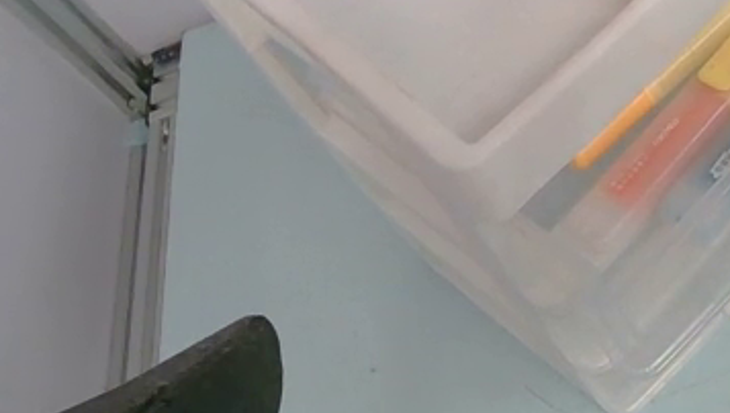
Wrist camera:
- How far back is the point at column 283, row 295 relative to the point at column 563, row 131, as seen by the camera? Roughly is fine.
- The point at column 283, row 295 sits deeper in the scene than the point at column 563, row 131, by 29 cm.
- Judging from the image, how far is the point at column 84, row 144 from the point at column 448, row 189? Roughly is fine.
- The real-world distance between the point at column 84, row 144 and the point at column 448, row 189 is approximately 50 cm.
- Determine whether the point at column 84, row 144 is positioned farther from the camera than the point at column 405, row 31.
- Yes
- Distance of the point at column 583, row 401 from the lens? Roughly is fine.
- From the look of it, the point at column 583, row 401 is 43 cm from the camera.
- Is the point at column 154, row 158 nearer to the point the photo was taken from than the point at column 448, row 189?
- No
